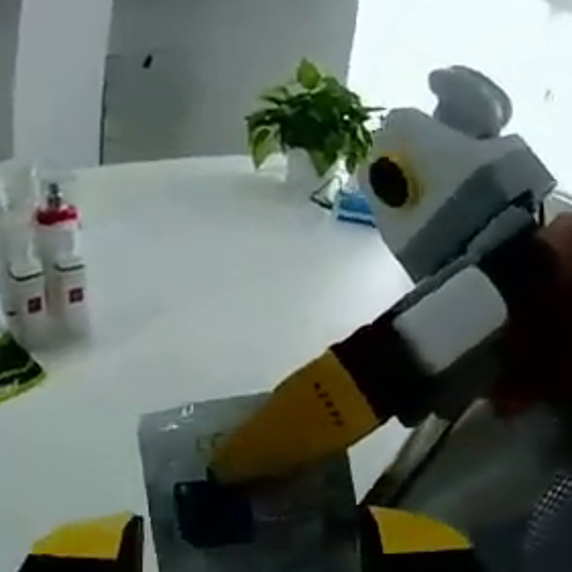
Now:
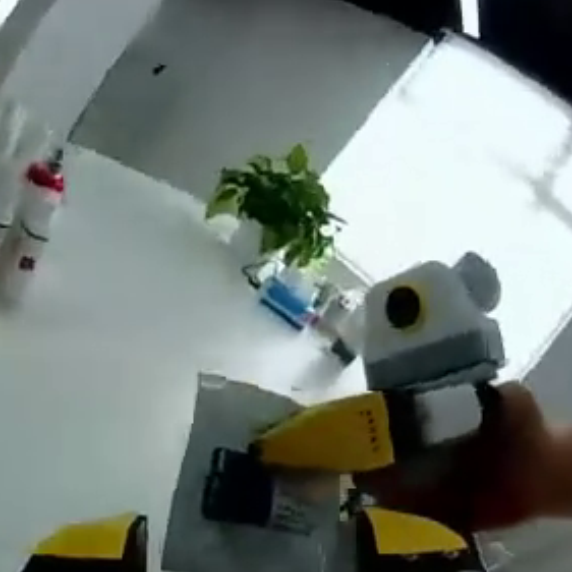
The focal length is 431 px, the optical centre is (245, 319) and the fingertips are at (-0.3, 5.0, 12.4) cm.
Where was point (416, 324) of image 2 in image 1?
[411, 196]
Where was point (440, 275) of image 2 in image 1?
[411, 123]
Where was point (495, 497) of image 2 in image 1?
out of view
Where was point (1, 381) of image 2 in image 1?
[90, 410]
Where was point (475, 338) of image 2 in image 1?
[485, 182]
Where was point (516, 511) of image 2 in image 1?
out of view
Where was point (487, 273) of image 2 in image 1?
[473, 91]
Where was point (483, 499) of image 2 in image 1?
out of view
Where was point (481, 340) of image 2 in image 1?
[494, 181]
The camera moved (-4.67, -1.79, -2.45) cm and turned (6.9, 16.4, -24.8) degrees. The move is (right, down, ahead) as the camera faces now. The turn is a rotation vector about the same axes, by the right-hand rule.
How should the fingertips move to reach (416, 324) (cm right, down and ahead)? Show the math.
In image 1: (411, 196)
Lens distortion: too large to triangulate
Depth by eye ≈ 21.5 cm
Right of the camera ≈ 9.0 cm
Down from the camera ≈ 0.3 cm
Offset = (right, down, depth) − fingertips = (9.0, 0.3, 21.5) − (-0.3, 5.0, 12.4) = (9.3, -4.7, 9.1) cm
Would the fingertips close on that exact spot? no
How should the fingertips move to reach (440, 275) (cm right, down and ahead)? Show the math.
In image 1: (411, 123)
Lens distortion: too large to triangulate
Depth by eye ≈ 21.3 cm
Right of the camera ≈ 10.4 cm
Down from the camera ≈ -2.3 cm
Offset = (right, down, depth) − fingertips = (10.4, -2.3, 21.3) − (-0.3, 5.0, 12.4) = (10.7, -7.3, 8.9) cm
Would the fingertips close on that exact spot? no
